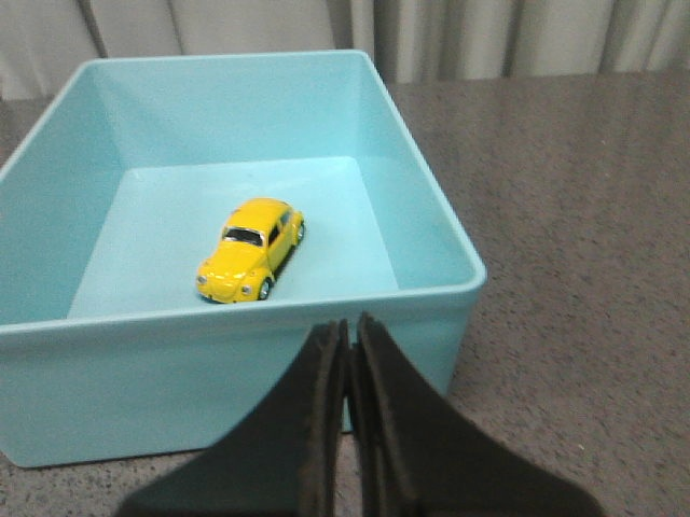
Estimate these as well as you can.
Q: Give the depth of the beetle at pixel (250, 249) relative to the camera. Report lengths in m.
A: Around 0.352 m.
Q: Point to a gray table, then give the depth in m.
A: (582, 215), 0.451 m
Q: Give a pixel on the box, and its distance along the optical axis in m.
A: (431, 232), 0.289 m
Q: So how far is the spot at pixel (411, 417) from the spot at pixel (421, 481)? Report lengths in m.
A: Best guess: 0.017 m.
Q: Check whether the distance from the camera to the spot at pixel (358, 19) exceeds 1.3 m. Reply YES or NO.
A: NO
